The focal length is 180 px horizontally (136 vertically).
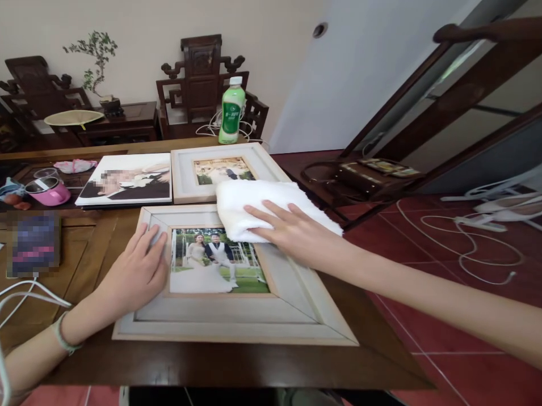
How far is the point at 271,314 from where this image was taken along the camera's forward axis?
0.774 feet

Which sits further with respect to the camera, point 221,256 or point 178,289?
point 221,256

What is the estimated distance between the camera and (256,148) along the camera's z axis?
566 millimetres

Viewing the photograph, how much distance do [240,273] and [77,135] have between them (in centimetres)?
121.4

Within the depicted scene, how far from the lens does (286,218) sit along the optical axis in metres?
0.312

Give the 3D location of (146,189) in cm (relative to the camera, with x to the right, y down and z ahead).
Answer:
(-24.5, -4.2, 32.7)

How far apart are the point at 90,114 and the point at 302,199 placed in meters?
1.225

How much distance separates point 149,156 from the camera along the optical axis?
422 mm

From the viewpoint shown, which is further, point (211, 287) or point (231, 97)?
point (231, 97)

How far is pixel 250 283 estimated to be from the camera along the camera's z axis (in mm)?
269

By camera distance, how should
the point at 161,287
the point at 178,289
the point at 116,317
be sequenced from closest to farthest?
the point at 116,317 → the point at 161,287 → the point at 178,289

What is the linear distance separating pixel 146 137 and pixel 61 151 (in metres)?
0.521

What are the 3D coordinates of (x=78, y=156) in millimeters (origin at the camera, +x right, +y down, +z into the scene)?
(-667, -247, 459)

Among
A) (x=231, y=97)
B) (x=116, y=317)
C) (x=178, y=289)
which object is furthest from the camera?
(x=231, y=97)

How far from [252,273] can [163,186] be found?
275 millimetres

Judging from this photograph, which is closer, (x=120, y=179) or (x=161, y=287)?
(x=161, y=287)

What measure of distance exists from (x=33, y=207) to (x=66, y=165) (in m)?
0.227

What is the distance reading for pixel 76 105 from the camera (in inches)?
32.29

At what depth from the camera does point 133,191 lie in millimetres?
311

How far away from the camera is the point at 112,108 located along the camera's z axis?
77.7cm

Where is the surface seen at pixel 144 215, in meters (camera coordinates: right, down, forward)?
(-0.214, 0.030, 0.280)

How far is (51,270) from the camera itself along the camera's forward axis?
174 millimetres

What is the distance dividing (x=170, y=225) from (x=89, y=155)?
1.863 ft
